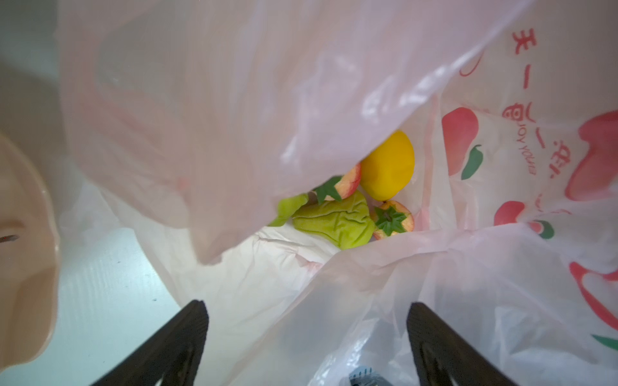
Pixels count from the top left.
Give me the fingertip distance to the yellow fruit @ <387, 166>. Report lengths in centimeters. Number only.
18.1
